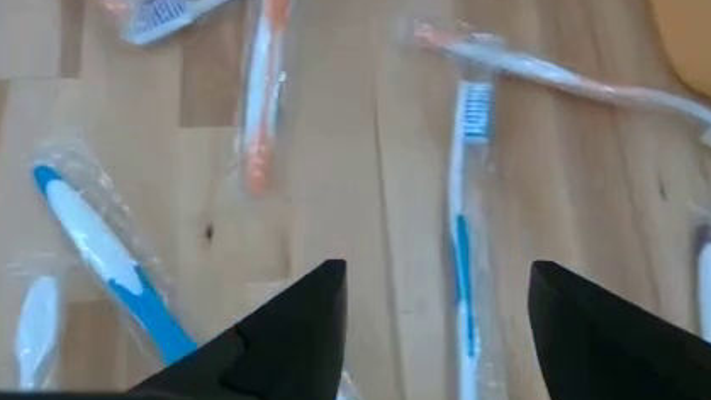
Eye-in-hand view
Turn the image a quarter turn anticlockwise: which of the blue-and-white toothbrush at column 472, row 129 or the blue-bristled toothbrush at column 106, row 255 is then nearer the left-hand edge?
the blue-and-white toothbrush

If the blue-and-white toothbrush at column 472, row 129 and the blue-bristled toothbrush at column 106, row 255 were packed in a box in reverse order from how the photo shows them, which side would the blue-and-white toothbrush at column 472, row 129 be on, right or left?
left

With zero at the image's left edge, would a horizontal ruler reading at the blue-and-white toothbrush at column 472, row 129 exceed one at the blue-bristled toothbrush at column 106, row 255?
yes

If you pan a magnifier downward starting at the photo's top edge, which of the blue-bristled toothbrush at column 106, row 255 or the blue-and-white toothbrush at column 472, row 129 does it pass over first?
the blue-and-white toothbrush

